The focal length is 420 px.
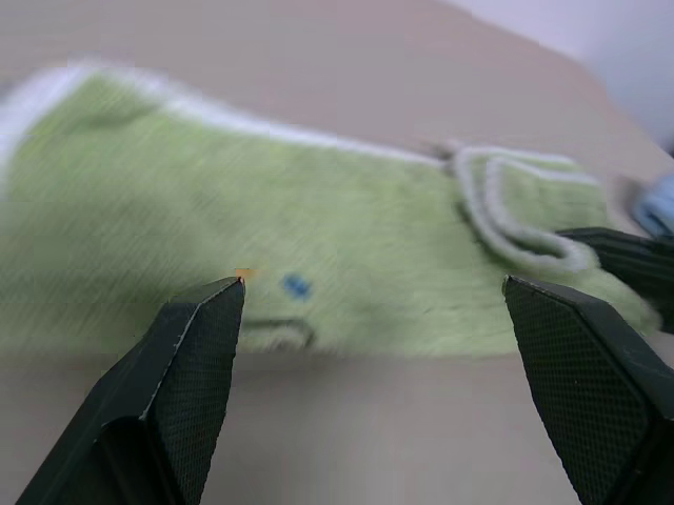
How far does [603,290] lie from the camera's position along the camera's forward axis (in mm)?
211

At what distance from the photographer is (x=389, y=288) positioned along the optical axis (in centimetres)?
16.7

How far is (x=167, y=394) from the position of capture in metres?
0.062

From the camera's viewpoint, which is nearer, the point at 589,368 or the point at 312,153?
the point at 589,368

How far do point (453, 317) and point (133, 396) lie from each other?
143mm

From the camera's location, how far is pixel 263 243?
0.146 m

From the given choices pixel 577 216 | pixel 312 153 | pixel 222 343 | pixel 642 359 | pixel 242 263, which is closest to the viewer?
pixel 642 359

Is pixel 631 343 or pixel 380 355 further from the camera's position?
pixel 380 355

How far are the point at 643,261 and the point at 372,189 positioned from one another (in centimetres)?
14.9

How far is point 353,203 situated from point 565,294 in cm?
11.8

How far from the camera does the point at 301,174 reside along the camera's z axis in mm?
181

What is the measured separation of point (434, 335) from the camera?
0.170 m

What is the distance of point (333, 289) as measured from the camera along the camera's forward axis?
15.2cm

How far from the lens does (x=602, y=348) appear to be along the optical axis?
0.066m

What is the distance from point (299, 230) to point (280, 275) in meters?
0.025

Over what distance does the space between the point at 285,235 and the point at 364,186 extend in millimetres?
61

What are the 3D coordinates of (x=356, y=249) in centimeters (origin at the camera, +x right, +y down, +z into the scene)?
(0.8, -0.2, 17.2)

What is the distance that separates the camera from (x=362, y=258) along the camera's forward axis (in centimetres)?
17.1

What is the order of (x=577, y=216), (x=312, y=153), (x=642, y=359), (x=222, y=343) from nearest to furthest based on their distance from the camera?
(x=642, y=359) < (x=222, y=343) < (x=312, y=153) < (x=577, y=216)

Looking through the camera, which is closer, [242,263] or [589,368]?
[589,368]

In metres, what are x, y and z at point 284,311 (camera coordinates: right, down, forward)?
(-0.017, 0.019, 0.135)

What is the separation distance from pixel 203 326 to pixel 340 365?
3.06 inches

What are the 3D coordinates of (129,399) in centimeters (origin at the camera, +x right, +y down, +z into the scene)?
(-2.9, 2.1, 5.8)
